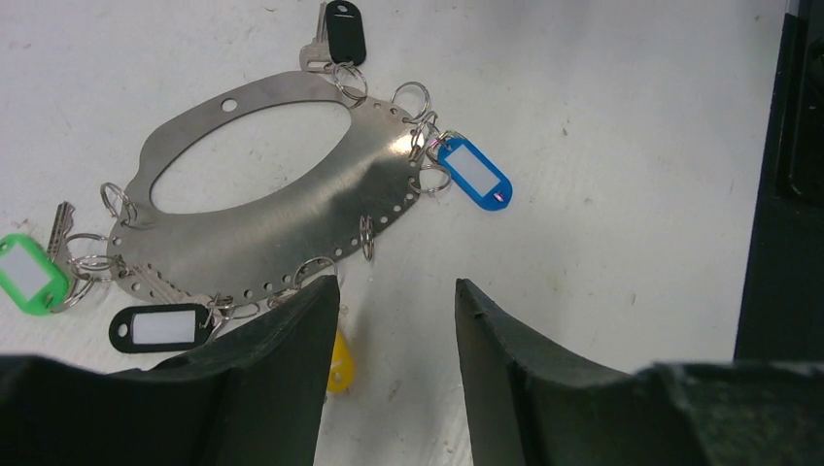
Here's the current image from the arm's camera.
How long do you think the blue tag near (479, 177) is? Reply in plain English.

4.9 cm end to end.

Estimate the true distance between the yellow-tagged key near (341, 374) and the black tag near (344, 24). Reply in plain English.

Roughly 20.2 cm in a straight line.

